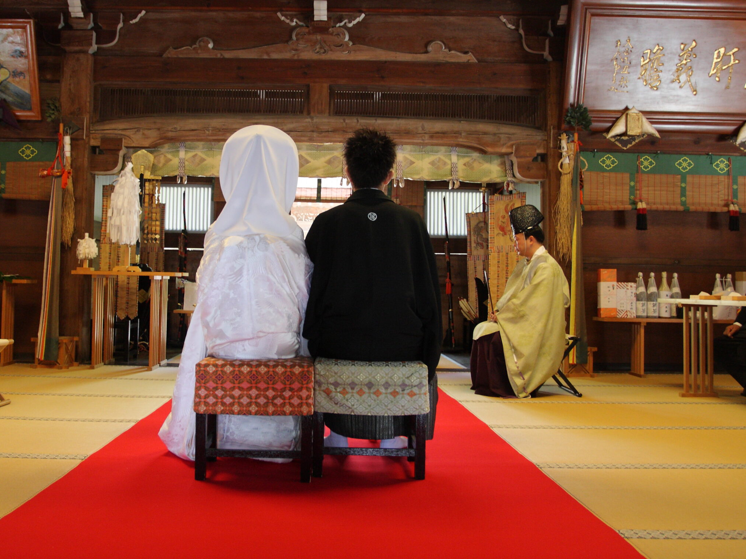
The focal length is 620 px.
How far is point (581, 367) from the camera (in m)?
5.836
